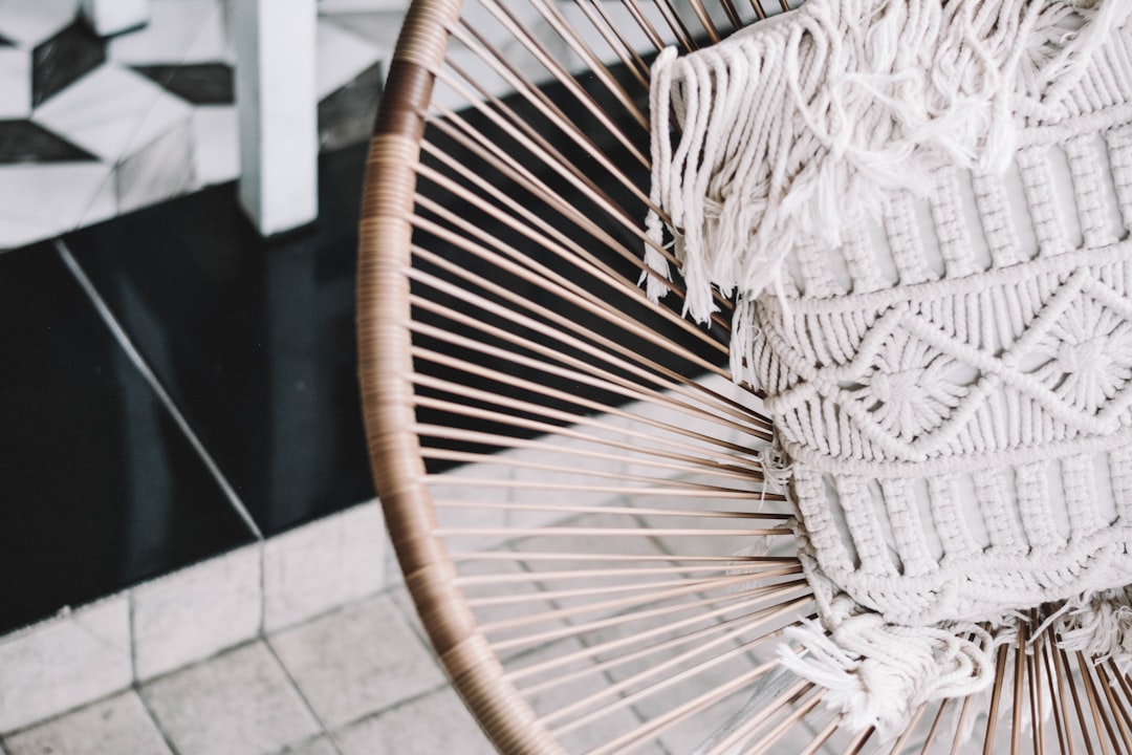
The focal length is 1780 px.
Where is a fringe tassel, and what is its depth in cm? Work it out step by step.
Position in the image: (890, 667)
Opposite edges: (783, 665), (994, 667)
Span in pixels = √((994 - 783)² + (667 - 665)²) = 211 px
Real span ≈ 16.7 cm
Distance = focal length · real span / span in pixels = 1780 · 16.7 / 211 = 140.9 cm
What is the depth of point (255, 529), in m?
1.851
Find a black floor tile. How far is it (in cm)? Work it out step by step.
Position in the image: (252, 337)
Opposite edges: (187, 197), (333, 510)
Span in pixels = √((333 - 187)² + (510 - 197)²) = 345 px
Real span ≈ 38.8 cm
Distance = focal length · real span / span in pixels = 1780 · 38.8 / 345 = 200.2 cm
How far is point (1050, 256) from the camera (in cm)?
134.5
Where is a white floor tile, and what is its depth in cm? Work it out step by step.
Position in the image: (355, 661)
Opposite edges: (281, 659), (435, 666)
Span in pixels = √((435 - 281)² + (666 - 659)²) = 154 px
Real span ≈ 16.7 cm
Distance = focal length · real span / span in pixels = 1780 · 16.7 / 154 = 193.0 cm
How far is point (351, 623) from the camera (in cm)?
196.8
